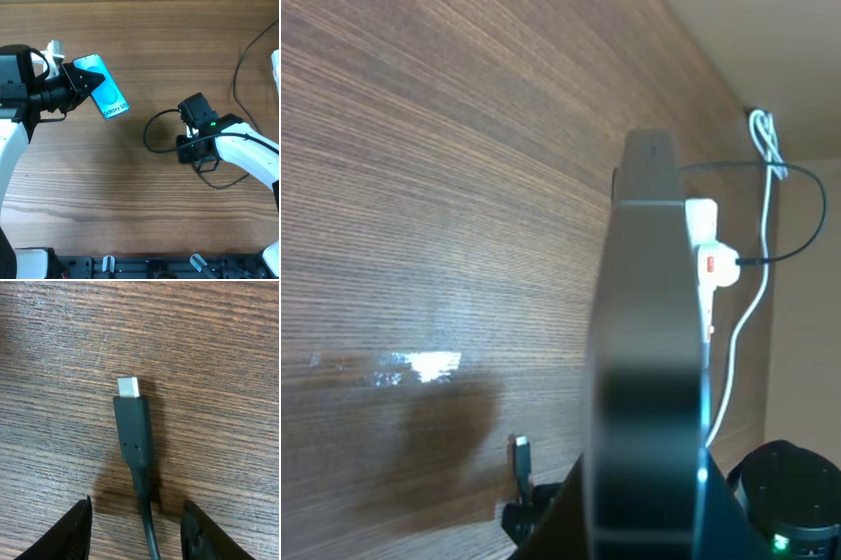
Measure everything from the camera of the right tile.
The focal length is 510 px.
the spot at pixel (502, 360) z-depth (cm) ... 35.8
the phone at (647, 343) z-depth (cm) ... 5.7
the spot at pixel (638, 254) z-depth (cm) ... 6.9
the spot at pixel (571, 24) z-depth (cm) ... 40.4
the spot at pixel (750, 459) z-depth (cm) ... 25.7
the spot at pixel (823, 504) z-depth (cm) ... 22.7
